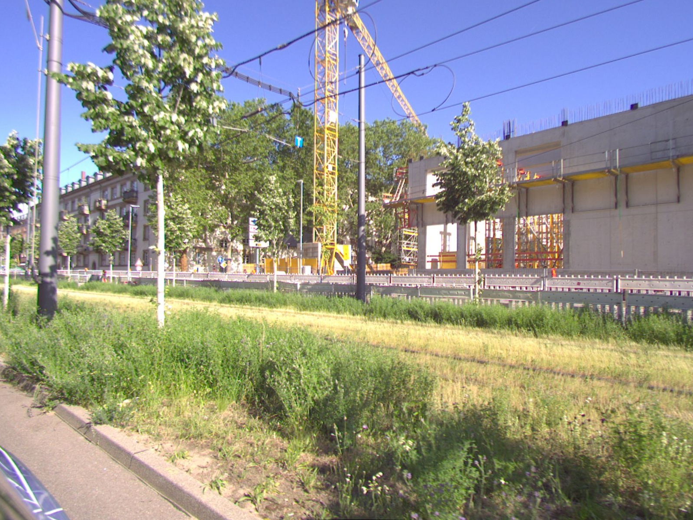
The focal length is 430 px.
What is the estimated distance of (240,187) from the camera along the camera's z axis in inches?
1949

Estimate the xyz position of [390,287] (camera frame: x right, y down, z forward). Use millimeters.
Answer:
(1687, 1048, 16574)

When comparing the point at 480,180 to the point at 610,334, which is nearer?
the point at 610,334

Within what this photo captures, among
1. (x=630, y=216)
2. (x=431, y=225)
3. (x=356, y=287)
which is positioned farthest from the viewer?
(x=431, y=225)

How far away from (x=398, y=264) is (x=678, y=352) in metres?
47.9

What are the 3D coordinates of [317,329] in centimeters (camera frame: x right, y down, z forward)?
(-76, 175, 1124)

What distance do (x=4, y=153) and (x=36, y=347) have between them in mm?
7418

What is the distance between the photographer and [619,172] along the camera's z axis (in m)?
25.1

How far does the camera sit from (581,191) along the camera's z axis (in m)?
26.9

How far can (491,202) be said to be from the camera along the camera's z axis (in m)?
13.2

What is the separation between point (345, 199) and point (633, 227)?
35.4 meters

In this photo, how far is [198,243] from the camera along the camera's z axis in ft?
192

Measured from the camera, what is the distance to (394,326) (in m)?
12.2

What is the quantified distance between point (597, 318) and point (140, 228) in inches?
2279

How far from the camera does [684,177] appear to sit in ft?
75.2

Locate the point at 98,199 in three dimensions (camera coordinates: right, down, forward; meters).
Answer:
(-38.56, -9.08, 68.48)

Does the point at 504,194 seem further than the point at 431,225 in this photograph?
No

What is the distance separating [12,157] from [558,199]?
2811cm

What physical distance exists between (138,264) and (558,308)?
1904 inches

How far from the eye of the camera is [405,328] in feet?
38.6

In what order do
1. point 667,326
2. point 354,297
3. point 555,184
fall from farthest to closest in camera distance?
point 555,184 → point 354,297 → point 667,326

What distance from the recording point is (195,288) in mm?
26488

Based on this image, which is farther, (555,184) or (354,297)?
(555,184)
